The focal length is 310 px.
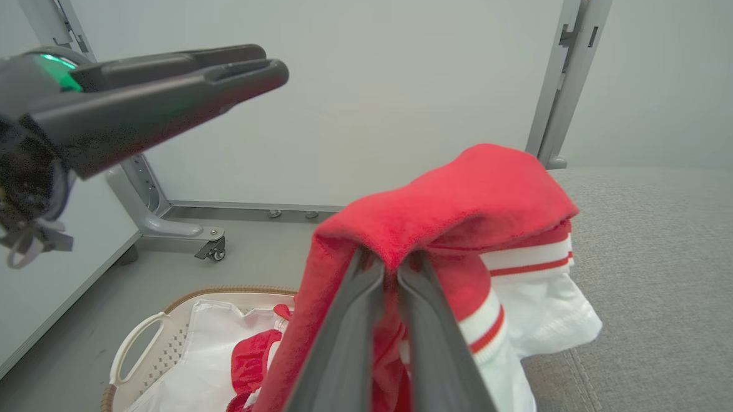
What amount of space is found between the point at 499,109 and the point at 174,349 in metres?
0.74

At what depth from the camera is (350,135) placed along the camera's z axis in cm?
69.7

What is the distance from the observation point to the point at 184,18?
0.59m

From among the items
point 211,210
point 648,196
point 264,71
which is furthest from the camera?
point 211,210

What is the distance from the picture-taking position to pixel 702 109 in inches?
22.02

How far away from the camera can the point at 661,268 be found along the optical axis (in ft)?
0.81

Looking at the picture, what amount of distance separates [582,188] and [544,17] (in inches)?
14.02

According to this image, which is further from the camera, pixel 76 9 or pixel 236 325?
pixel 76 9

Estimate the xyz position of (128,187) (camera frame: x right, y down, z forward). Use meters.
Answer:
(-0.539, -0.042, 0.703)

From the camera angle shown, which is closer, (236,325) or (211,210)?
(236,325)

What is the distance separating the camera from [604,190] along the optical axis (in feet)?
1.15

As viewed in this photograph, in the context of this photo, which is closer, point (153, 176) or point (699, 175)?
point (699, 175)

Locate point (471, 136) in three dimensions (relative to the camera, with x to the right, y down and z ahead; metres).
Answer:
(0.229, -0.151, 0.663)

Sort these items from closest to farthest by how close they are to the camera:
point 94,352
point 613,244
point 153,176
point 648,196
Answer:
1. point 613,244
2. point 648,196
3. point 94,352
4. point 153,176

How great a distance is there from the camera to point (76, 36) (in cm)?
62.4

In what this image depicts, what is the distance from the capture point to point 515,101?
1.998ft

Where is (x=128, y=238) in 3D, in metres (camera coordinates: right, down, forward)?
(-0.561, 0.077, 0.733)

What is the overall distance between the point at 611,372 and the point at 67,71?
36.4 cm

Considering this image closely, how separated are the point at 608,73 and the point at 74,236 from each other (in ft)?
3.57

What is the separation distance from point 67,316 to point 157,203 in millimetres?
322

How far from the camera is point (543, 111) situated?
0.61 meters

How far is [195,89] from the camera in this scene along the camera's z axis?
0.413 ft

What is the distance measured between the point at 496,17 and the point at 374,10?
0.22 meters
